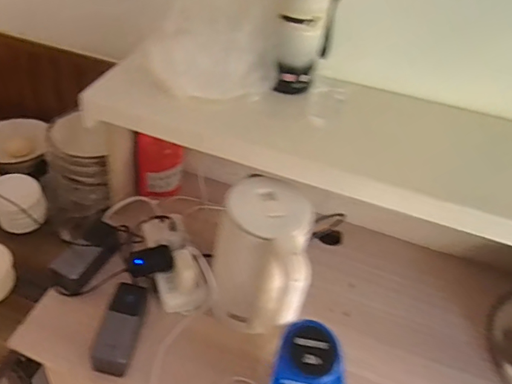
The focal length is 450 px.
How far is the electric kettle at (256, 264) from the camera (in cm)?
67.3
